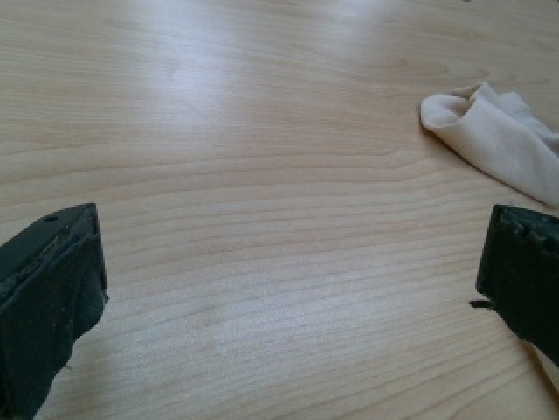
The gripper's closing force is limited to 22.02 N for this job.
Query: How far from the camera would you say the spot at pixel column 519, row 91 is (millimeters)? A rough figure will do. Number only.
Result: 338
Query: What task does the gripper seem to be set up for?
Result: Probably picking up or folding a cloth
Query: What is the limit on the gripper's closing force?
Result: 22.02 N
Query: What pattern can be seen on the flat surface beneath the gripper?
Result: Wavy wood grain lines
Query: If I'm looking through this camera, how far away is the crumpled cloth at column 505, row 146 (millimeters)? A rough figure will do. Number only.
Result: 245
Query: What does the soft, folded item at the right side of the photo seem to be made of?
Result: Fabric
